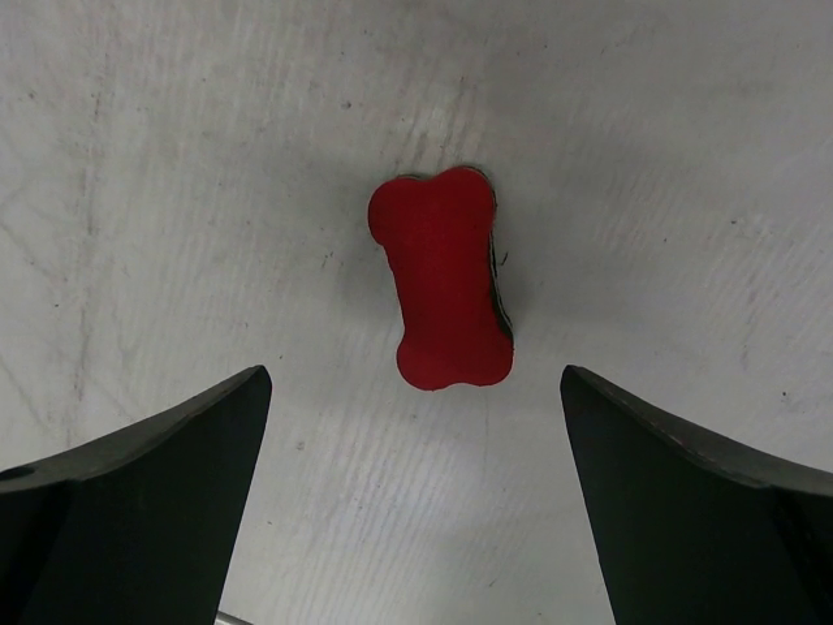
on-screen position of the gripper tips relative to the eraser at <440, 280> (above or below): below
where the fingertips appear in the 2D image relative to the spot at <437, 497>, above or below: above
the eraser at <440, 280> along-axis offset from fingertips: 0.027 meters
